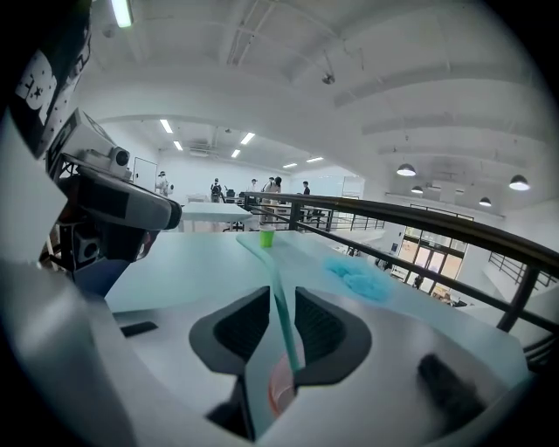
I'd like the distance from the camera to the spot at (280,127). Reply in plain English.
Answer:
The distance from the camera to the spot at (280,127) is 7.9 feet.
Find which of the spot at (372,127) and the spot at (247,202) lies farther from the camera. Reply in plain English.
Answer:
Of the spot at (372,127) and the spot at (247,202), the one farther from the camera is the spot at (372,127).
Which is farther from the spot the photo was taken from, the spot at (215,285) or the spot at (264,156)? Reply in plain English.
Answer:
Seen from the camera, of the spot at (215,285) and the spot at (264,156) the further one is the spot at (264,156).
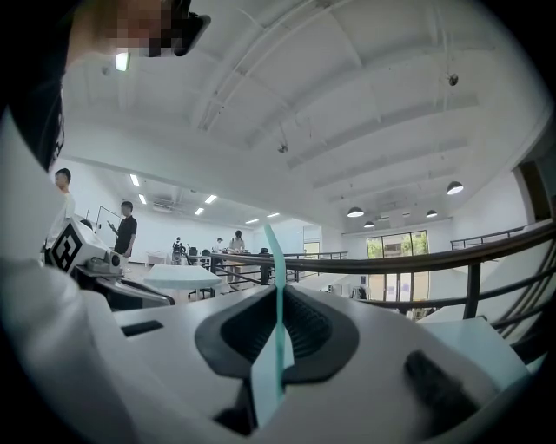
I'd like the distance from the camera to the spot at (320,130). Reply in plain English.
Answer:
The distance from the camera to the spot at (320,130) is 9.0 feet.
Find which of the spot at (338,221) and the spot at (387,127) lies farther from the camera. Reply in plain English.
Answer:
Of the spot at (338,221) and the spot at (387,127), the one farther from the camera is the spot at (338,221).
Which is farther from the spot the photo was taken from, the spot at (350,286) or the spot at (249,126)? Reply in plain English.
Answer:
Seen from the camera, of the spot at (350,286) and the spot at (249,126) the further one is the spot at (350,286).
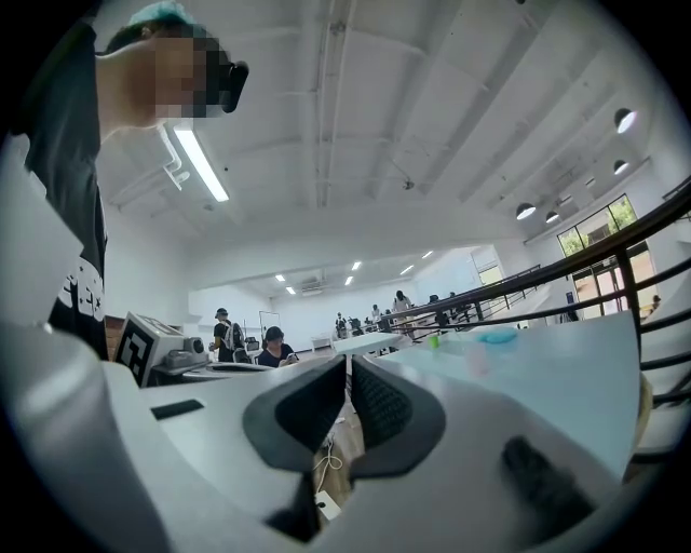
I'd like the distance from the camera to the cup near (475,358). Reply in plain English.
Answer:
The distance from the camera to the cup near (475,358) is 1.6 feet.
Find which of the spot at (448,347) and the spot at (446,304) lies farther from the camera. Reply in plain English.
Answer:
Of the spot at (448,347) and the spot at (446,304), the one farther from the camera is the spot at (446,304).
Which is farther from the spot the photo was taken from, the spot at (430,227) or the spot at (310,250)? Reply in plain English.
Answer:
Seen from the camera, of the spot at (430,227) and the spot at (310,250) the further one is the spot at (430,227).
